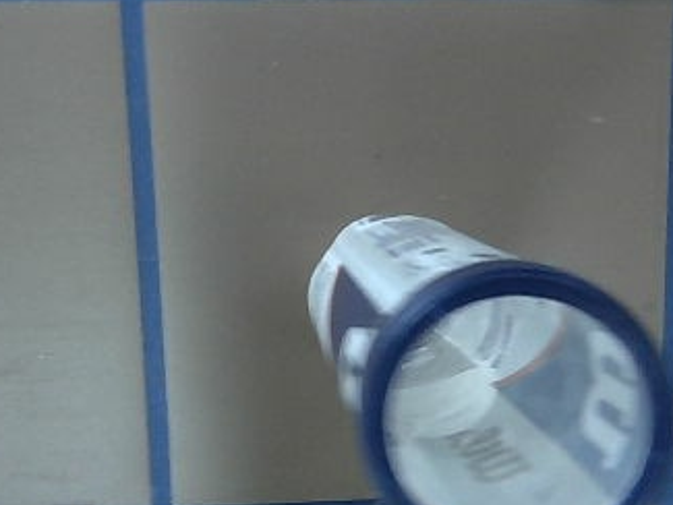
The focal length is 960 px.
closer one (pixel (595, 272), pixel (429, 288)): Pixel (429, 288)
pixel (189, 313)/pixel (609, 328) farther from lens: Pixel (189, 313)
range pixel (595, 272) to pixel (609, 328): 6.2 inches
pixel (232, 278) z-depth: 16.9 inches
